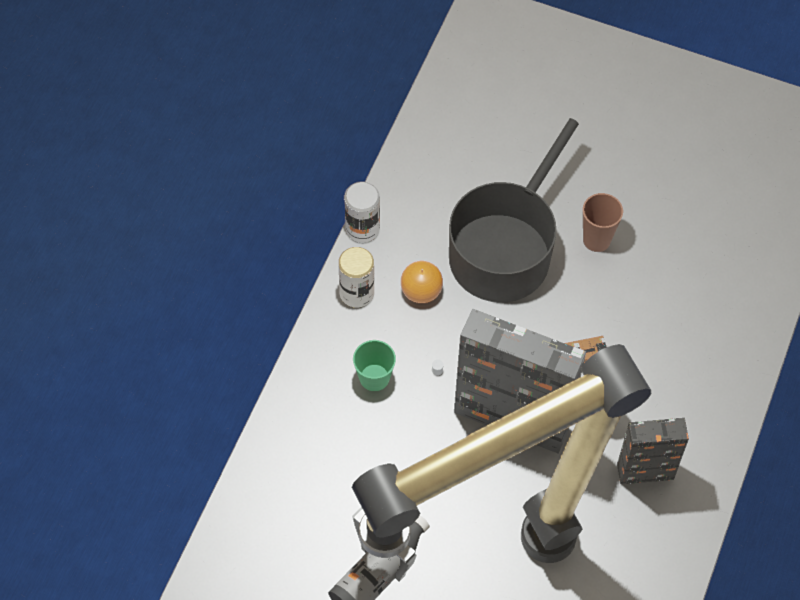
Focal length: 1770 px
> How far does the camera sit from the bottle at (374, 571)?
~2.80 m
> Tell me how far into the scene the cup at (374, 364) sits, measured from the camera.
~3.28 m
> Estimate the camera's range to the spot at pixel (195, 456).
~4.19 m
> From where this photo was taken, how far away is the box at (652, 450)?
~3.05 m
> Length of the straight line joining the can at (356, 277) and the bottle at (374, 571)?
~0.64 m
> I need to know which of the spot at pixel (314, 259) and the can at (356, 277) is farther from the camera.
the spot at pixel (314, 259)
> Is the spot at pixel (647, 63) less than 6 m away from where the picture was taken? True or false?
true
